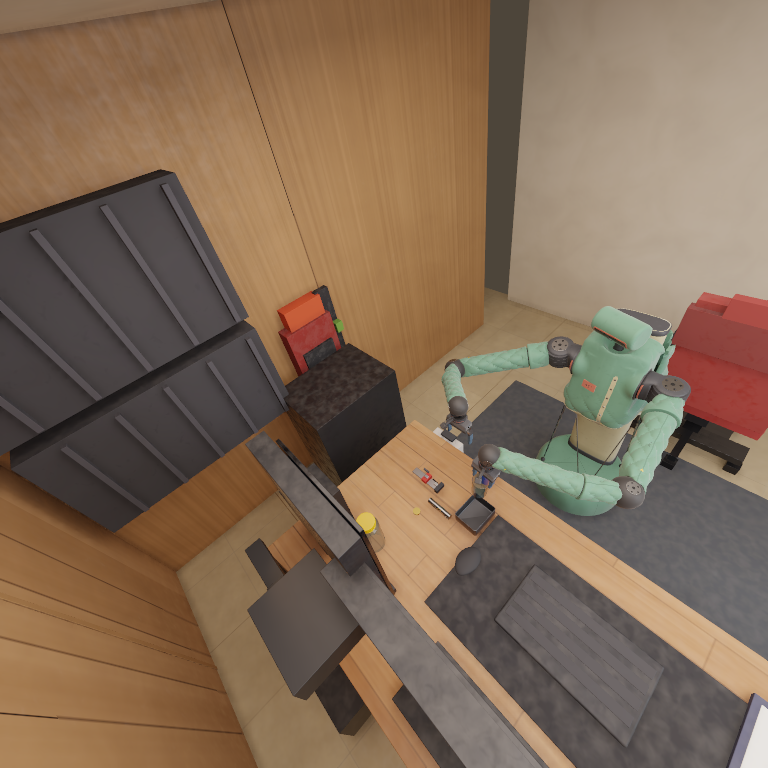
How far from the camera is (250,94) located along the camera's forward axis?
1.616 meters

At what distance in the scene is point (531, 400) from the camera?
3049 millimetres

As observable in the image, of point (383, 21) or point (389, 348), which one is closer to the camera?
point (383, 21)

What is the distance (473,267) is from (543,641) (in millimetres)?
2870

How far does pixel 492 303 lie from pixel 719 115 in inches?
88.18

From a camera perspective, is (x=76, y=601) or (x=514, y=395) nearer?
(x=76, y=601)

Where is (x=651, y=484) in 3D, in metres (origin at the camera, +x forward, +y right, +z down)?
(2.381, 1.767, 0.664)

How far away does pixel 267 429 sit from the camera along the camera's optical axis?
2.522 meters

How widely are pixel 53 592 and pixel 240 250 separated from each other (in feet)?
5.385

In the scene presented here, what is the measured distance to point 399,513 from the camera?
175.8cm

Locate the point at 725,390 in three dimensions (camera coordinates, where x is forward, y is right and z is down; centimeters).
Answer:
(192.8, 182.7, 3.5)

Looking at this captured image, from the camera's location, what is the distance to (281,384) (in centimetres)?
214.6

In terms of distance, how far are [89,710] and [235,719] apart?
1045 millimetres

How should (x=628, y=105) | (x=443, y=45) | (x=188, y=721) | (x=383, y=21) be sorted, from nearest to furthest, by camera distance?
(x=188, y=721) → (x=383, y=21) → (x=443, y=45) → (x=628, y=105)

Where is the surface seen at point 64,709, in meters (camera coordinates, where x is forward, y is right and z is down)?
(1.059, -0.939, 0.957)

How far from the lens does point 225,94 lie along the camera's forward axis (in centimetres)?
155.7

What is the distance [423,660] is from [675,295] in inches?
131.71

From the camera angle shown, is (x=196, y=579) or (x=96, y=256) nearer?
(x=96, y=256)

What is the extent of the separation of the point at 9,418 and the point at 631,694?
2.379 meters

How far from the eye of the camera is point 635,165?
8.521ft

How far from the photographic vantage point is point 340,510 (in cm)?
95.9

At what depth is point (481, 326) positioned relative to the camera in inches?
153.17

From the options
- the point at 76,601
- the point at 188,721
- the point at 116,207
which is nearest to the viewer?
the point at 116,207
